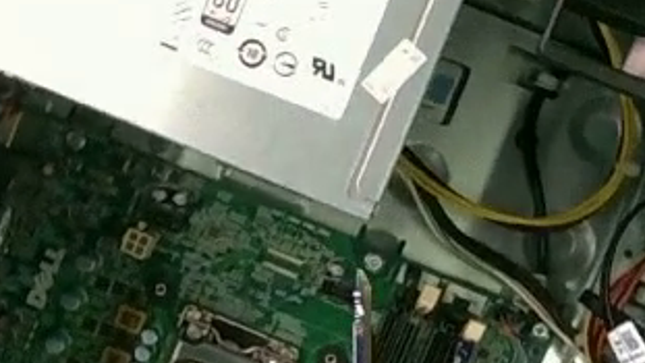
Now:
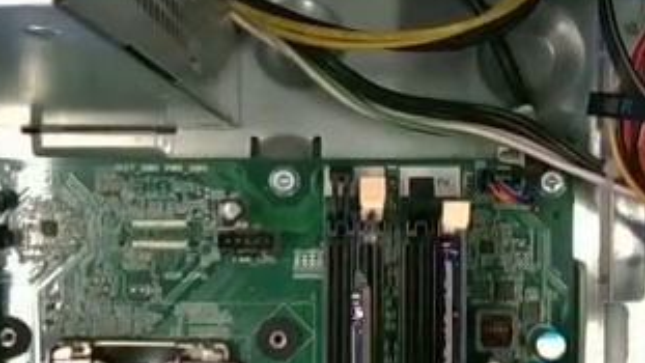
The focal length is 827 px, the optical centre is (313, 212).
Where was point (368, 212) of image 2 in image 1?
[421, 306]
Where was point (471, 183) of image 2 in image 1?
[490, 311]
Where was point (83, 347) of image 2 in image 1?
[207, 315]
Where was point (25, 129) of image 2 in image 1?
[221, 163]
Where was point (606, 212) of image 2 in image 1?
[567, 360]
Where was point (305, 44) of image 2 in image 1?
[425, 190]
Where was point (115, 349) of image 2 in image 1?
[226, 325]
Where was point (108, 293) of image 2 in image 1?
[235, 287]
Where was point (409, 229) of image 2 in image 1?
[442, 326]
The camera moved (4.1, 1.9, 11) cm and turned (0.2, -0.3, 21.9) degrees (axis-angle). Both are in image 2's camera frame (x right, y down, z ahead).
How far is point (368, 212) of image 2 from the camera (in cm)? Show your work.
In image 1: (421, 306)
Lens distortion: small
With the camera's turn undone = (421, 306) rotated by (-0.2, 0.3, -21.9) degrees = (453, 261)
Disparity in x = 453 − 368 = 85 px
Pixels from centre = 453 − 313 = 140 px
Depth = (focal length × move right − pixels from centre × move ahead) / disparity = (827 × 4.1 − 140 × 11) / 85 = (3390.7 − 1540) / 85 = 1850.7 / 85 = 21.8 cm
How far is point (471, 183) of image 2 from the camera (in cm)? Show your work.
In image 1: (490, 311)
Lens distortion: small
With the camera's turn undone = (490, 311) rotated by (-0.2, 0.3, -21.9) degrees = (519, 240)
Disparity in y = 240 − 183 = 57 px
Pixels from centre = 240 − 212 = 28 px
Depth = (focal length × move down − pixels from centre × move ahead) / disparity = (827 × 1.9 − 28 × 11) / 57 = (1571.3 − 308) / 57 = 1263.3 / 57 = 22.2 cm
